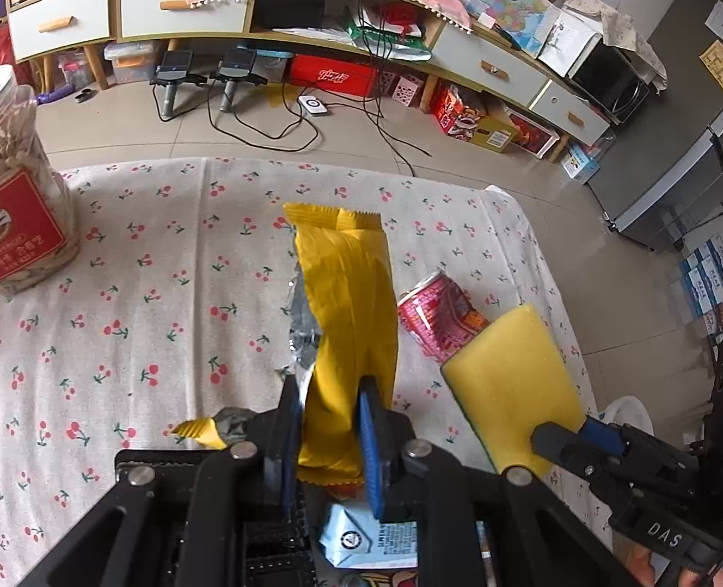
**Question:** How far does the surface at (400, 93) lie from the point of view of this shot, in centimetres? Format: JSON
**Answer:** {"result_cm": 103.8}

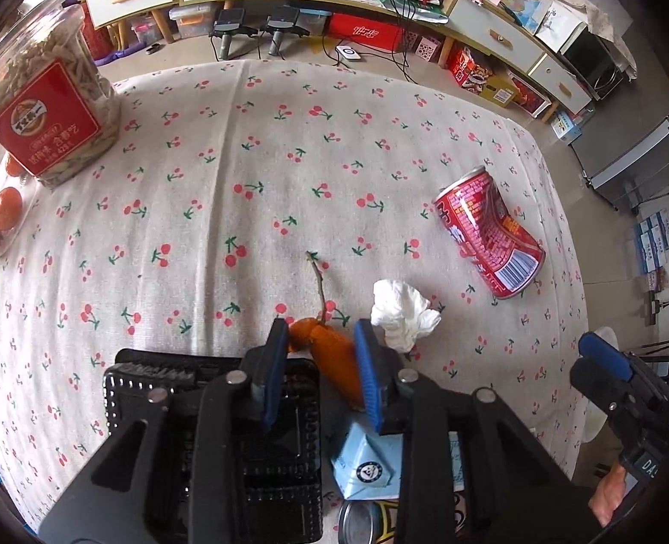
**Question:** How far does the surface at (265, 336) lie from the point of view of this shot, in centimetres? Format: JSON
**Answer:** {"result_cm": 13.5}

